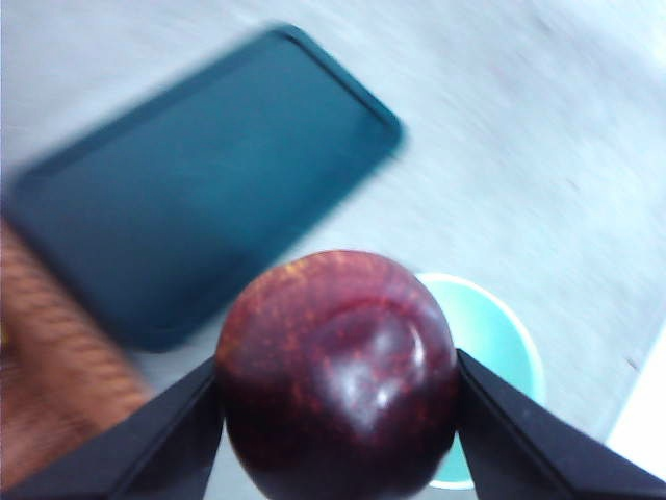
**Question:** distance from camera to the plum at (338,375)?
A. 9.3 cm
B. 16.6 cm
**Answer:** A

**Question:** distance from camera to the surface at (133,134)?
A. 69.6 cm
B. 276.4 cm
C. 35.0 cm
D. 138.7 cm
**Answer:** C

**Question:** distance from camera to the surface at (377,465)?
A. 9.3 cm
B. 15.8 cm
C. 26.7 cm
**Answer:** A

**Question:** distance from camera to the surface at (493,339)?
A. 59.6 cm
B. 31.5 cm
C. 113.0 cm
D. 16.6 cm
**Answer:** B

